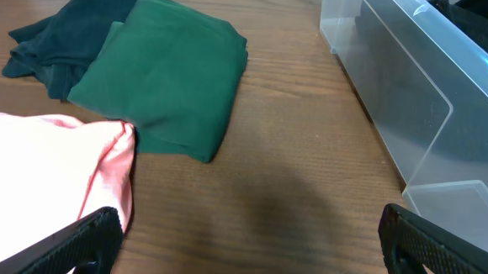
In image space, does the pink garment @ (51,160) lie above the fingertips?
Yes.
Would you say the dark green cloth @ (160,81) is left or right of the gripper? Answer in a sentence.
From the hand's current position, the dark green cloth @ (160,81) is to the left.
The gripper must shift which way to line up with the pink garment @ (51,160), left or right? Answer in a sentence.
To grasp the pink garment @ (51,160), the jaws have to slide left.
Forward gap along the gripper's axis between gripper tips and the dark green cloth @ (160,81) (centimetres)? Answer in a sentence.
In the pointing direction, the distance still to close between the jaws and the dark green cloth @ (160,81) is 15.9cm.
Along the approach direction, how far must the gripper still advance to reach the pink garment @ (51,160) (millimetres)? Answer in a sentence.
Moving straight along its axis, the tool tip reaches the level of the pink garment @ (51,160) after 97mm.
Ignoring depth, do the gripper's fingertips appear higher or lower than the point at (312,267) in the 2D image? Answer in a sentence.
In the 2D image, the gripper's fingertips appear higher than the point at (312,267).
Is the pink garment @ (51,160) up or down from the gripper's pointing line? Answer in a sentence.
In gripper coordinates, pointing straight at the pink garment @ (51,160) requires the gripper to move down.
